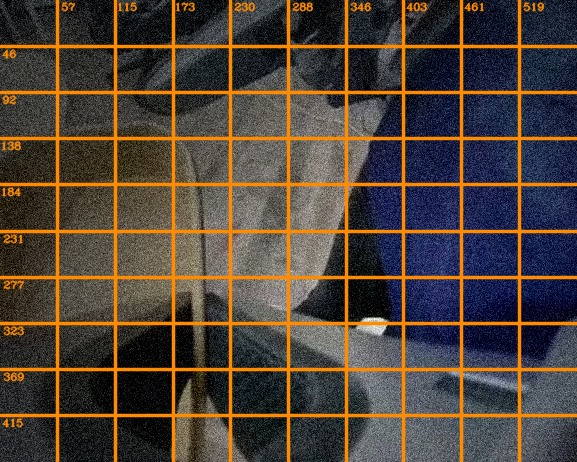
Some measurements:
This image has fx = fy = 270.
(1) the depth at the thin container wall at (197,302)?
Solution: Somewhere near 108 millimetres.
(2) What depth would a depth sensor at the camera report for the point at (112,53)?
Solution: Approximately 999 millimetres.
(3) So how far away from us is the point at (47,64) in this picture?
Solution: Depth: 311 millimetres.
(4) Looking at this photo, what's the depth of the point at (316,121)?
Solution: 1363 millimetres from the camera.
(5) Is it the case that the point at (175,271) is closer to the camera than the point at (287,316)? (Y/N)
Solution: N
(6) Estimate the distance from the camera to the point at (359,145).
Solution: The camera is 1317 millimetres from the point at (359,145).
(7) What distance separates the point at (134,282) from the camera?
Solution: The depth is 135 millimetres.
